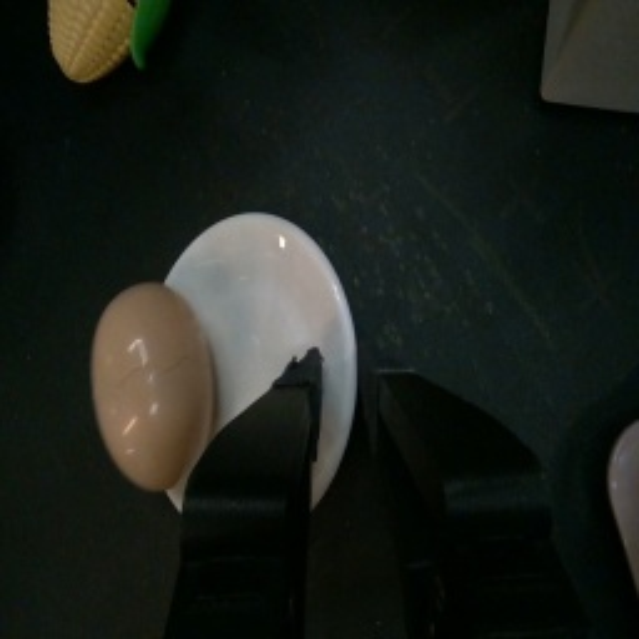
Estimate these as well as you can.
Which is farther out, pixel 360,298 or pixel 46,298? -> pixel 46,298
Which is farther out, pixel 455,475 or pixel 253,320? -> pixel 253,320
In three-dimensional space, how far apart are pixel 360,298 and pixel 605,355? Round it. -> ~9 centimetres
how far away is pixel 575,315 from the camera in this shot
Round it. -> ~14 centimetres
Please tell me the depth of pixel 542,66 as seen from the camera. Round it. -> ~16 centimetres
What's the camera's distance to pixel 605,355? Round it. -> ~14 centimetres
